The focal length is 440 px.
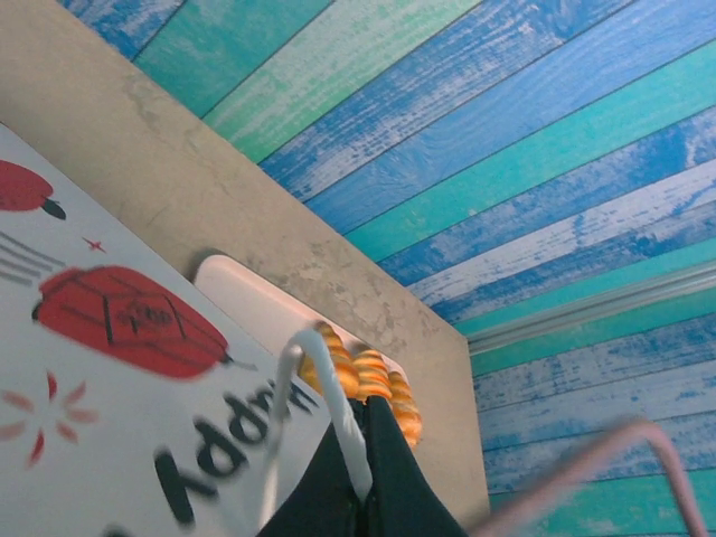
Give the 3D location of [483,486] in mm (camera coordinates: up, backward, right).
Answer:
(-390, -779, 222)

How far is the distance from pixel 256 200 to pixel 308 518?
534 millimetres

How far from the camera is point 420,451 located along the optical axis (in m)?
0.655

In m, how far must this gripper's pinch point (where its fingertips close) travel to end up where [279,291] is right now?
0.430

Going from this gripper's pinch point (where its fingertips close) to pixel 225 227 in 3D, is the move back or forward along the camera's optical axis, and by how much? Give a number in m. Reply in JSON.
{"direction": "forward", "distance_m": 0.401}

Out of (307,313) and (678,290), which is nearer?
(307,313)

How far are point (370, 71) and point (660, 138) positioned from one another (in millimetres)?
402

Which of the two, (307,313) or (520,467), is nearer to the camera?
(307,313)

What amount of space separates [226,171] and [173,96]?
11.0 cm

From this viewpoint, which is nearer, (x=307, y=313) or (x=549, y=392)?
(x=307, y=313)

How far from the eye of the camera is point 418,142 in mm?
589

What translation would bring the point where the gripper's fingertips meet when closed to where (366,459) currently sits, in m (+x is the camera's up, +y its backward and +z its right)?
(0.004, 0.028, 0.000)

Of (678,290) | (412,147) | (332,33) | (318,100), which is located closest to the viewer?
(332,33)

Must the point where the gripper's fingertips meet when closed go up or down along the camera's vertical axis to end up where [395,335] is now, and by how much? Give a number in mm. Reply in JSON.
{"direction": "down", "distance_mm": 76}

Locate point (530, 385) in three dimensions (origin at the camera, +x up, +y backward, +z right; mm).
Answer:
(-240, -896, 352)

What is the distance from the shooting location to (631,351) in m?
0.809

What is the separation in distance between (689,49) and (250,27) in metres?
0.491

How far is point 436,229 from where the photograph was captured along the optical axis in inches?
28.54

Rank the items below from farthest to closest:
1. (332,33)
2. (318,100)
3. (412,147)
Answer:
(412,147) → (318,100) → (332,33)

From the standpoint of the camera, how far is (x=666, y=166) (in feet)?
2.020

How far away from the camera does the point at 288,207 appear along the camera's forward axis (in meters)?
0.608

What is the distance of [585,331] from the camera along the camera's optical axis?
34.62 inches

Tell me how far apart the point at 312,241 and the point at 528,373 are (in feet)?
1.864

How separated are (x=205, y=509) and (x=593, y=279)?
866mm

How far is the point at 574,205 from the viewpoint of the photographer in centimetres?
68.1

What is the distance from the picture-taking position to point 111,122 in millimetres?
422

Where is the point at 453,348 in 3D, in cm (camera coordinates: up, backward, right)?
(-16.2, -88.9, 19.0)
